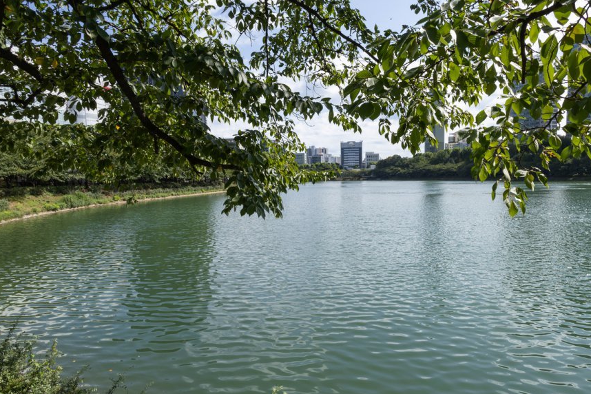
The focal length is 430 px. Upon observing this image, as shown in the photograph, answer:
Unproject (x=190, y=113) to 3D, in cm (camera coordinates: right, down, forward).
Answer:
(-137, -109, 582)

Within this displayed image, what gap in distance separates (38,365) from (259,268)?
46.5 feet

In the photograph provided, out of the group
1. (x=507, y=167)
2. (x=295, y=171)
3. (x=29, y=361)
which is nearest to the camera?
(x=507, y=167)

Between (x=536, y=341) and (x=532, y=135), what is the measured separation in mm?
9825

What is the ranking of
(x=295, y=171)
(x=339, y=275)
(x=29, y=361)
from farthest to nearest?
1. (x=339, y=275)
2. (x=295, y=171)
3. (x=29, y=361)

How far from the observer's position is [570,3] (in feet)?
6.22

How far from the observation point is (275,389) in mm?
5386

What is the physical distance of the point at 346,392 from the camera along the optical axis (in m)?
8.66

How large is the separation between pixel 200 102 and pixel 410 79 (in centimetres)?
408

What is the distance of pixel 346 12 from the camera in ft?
23.1

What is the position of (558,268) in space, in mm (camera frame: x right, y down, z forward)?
(11855, 3201, 18371)

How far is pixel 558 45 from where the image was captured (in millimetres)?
2209

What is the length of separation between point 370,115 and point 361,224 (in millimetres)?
34536

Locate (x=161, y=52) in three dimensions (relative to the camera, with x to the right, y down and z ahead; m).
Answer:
(-1.53, -1.68, 5.15)

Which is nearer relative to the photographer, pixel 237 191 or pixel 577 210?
pixel 237 191

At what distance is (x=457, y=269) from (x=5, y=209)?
4186cm

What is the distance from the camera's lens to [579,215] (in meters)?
35.6

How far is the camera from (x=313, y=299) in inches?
595

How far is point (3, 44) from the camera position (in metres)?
7.18

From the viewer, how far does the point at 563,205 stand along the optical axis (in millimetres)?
44142

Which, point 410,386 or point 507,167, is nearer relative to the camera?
point 507,167

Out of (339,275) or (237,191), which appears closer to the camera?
(237,191)

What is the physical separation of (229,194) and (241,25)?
3.86 meters
